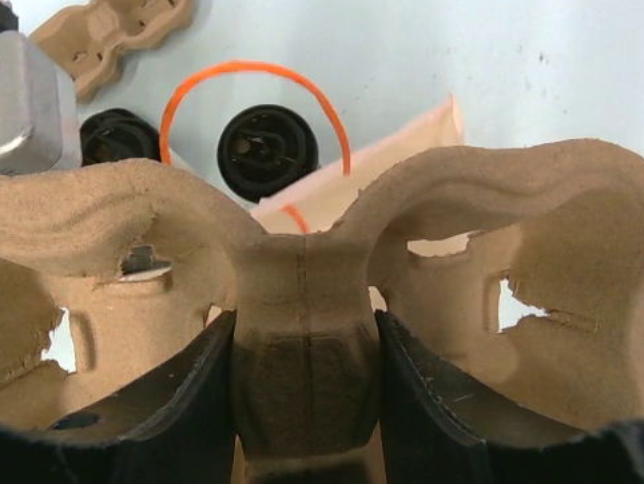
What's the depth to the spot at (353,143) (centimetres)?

Approx. 55.7 cm.

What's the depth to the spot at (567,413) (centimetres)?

Approx. 15.1 cm.

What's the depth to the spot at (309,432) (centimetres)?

Approx. 11.9 cm.

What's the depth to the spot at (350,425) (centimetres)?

Approx. 12.1 cm.

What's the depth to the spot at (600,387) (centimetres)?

Approx. 14.5 cm.

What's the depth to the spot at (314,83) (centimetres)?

Approx. 57.8 cm.

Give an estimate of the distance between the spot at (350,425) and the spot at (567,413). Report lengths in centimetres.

Approx. 7.2 cm.

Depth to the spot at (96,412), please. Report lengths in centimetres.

Approx. 7.4 cm.

